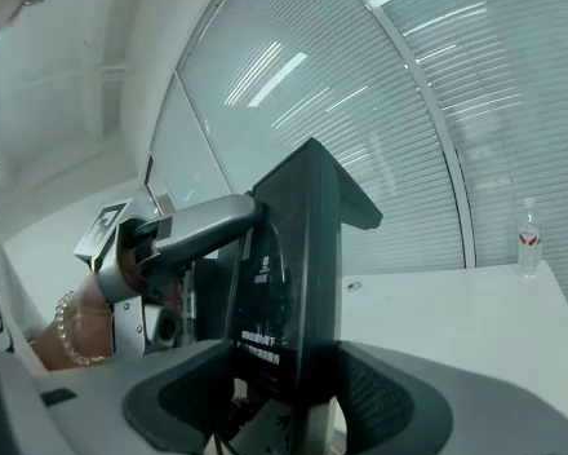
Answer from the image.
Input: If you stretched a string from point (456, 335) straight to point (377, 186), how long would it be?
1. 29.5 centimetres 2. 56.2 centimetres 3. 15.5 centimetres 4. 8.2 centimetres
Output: 2
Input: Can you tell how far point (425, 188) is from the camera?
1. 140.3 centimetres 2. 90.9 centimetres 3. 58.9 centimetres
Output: 3
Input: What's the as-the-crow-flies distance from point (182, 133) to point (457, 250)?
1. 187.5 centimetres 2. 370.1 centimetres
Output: 1
